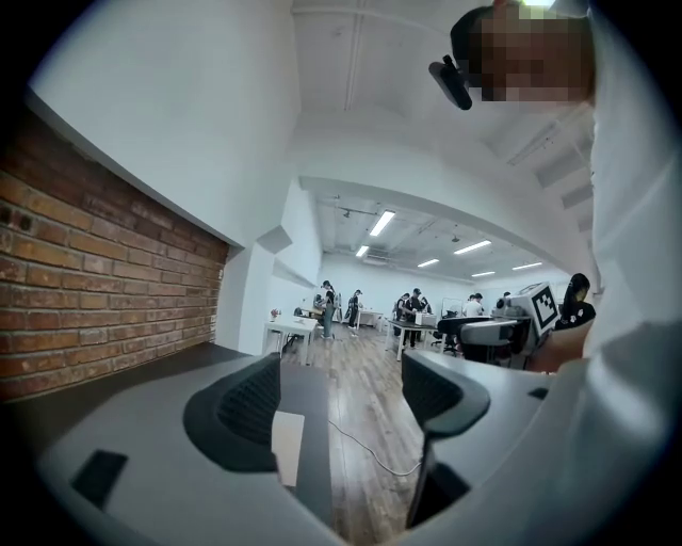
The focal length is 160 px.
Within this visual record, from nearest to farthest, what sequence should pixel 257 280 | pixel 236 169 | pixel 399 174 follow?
pixel 236 169 < pixel 257 280 < pixel 399 174

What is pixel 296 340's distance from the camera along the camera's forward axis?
11.688 ft

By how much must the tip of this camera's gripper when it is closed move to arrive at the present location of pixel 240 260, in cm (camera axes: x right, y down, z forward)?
(-69.6, -15.3, 87.9)

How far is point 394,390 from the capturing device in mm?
1907

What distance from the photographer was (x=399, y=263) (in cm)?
475.0

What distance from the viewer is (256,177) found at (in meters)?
0.922

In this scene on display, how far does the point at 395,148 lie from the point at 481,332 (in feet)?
5.976

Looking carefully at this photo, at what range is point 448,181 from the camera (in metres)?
1.347

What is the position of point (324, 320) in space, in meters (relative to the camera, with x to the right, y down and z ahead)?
(-0.469, 1.266, 4.388)

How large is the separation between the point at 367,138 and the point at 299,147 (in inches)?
26.49

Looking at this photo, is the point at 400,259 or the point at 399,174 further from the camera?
the point at 400,259

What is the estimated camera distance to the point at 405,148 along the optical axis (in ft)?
4.387

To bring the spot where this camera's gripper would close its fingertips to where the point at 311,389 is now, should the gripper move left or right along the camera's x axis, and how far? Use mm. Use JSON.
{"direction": "left", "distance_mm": 142}

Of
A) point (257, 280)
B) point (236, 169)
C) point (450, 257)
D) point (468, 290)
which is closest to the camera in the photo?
point (236, 169)

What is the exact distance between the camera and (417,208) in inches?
57.68

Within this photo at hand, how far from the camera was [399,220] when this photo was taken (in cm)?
335.7

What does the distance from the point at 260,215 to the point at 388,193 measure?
3.569 feet

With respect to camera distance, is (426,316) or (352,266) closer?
(426,316)

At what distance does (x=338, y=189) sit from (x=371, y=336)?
185.71 inches

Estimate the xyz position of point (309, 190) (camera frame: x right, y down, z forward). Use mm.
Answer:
(-301, -810, 1408)

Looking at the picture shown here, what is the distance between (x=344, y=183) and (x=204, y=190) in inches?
42.08

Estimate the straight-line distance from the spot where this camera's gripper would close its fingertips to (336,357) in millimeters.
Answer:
3254

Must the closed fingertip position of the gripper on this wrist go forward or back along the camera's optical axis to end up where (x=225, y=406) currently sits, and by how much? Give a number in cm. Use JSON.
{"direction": "back", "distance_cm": 7.2}

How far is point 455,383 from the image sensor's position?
0.044 meters

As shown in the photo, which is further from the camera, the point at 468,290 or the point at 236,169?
the point at 468,290

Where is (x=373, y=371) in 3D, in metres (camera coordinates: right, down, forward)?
(0.556, 1.663, 2.501)

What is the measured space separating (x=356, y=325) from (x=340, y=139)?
16.128ft
